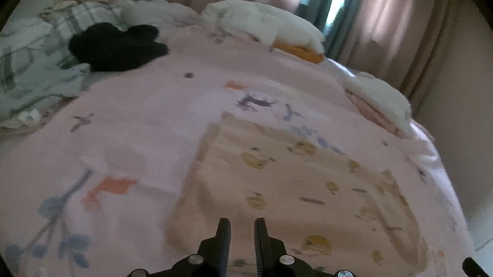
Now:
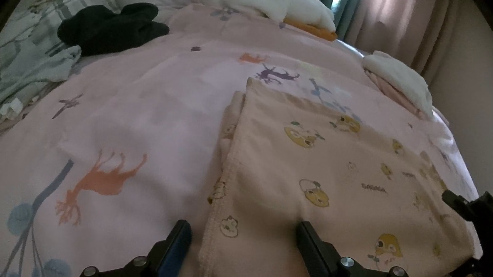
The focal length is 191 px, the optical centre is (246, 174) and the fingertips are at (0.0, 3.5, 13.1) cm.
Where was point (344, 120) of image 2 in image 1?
[303, 144]
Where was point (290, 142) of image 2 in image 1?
[244, 164]
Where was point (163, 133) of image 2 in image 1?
[157, 154]
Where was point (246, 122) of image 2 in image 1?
[212, 150]
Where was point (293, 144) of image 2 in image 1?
[247, 166]
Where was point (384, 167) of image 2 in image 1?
[330, 184]
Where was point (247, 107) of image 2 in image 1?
[217, 137]
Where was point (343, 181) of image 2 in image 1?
[283, 195]
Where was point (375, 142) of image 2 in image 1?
[328, 162]
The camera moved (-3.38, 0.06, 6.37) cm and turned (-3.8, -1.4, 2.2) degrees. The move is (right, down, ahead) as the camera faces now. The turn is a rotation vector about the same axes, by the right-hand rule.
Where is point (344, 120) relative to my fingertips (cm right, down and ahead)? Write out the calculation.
Match in image 1: (303, 144)
Lens distortion: too large to triangulate
Depth ~ 21.0 cm
Right of the camera ~ 12.3 cm
Down from the camera ~ -6.8 cm
From the fingertips = (right, down, depth) - fingertips = (12.3, -6.8, 21.0) - (0.0, 3.5, 13.1) = (12.3, -10.3, 7.9) cm
Would closing now pinch that exact spot? no
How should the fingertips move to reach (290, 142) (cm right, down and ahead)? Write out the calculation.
Match in image 1: (244, 164)
Lens distortion: small
With the camera's turn undone = (244, 164) rotated by (3.8, 1.4, -2.2) degrees = (248, 151)
Parallax in x = 248 - 290 = -42 px
Pixels from centre = 248 - 246 = 2 px
Depth = (focal length * move right - pixels from centre * move ahead) / parallax = (191 * (-3.38) - 2 * 6.37) / (-42) = (-645.58 - 12.74) / (-42) = -658.32 / (-42) = 15.7 cm
Right of the camera = (x - centre x) * depth / focal length = (290 - 246) * 15.7 / 191 = 3.6 cm
Down from the camera = (y - centre y) * depth / focal length = (142 - 174) * 15.7 / 191 = -2.6 cm
From the fingertips = (right, down, depth) - fingertips = (3.6, -2.6, 15.7) - (0.0, 3.5, 13.1) = (3.6, -6.1, 2.6) cm
Would closing now pinch that exact spot? no
